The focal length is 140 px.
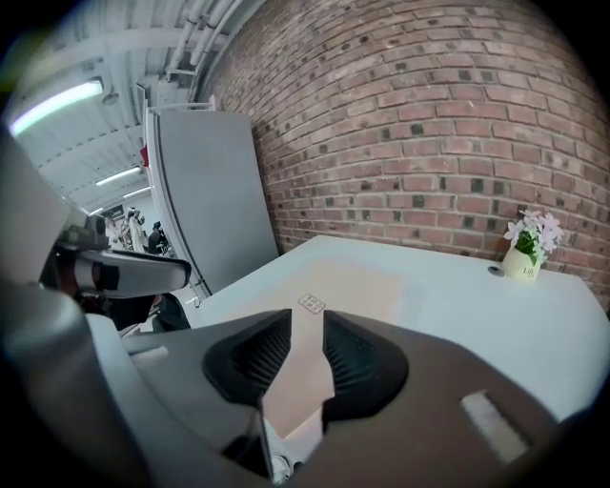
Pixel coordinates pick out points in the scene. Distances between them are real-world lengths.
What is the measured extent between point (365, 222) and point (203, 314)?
644mm

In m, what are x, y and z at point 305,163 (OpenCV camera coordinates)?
(-0.006, -0.363, 0.631)

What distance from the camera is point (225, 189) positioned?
0.638 m

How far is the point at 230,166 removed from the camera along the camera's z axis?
2.083 feet

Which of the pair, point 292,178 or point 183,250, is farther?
point 292,178

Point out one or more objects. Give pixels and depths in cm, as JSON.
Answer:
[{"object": "folder", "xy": [352, 287], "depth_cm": 34.5}, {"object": "grey panel", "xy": [210, 192], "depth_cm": 58.3}]

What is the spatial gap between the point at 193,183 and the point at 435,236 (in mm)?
990

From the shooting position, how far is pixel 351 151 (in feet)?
1.562

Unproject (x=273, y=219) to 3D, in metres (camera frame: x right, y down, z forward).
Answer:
(-0.236, -0.141, 0.981)

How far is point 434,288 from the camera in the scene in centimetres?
27.6

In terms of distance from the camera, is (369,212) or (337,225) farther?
(337,225)

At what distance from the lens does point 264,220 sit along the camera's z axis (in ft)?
2.788

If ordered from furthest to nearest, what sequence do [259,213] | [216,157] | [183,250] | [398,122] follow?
[259,213] → [216,157] → [183,250] → [398,122]

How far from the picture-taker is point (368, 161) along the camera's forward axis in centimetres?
45.4

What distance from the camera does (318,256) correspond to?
1.744ft

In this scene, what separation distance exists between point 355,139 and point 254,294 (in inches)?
24.64

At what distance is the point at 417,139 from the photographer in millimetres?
320

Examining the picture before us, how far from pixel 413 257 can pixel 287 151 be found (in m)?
0.737
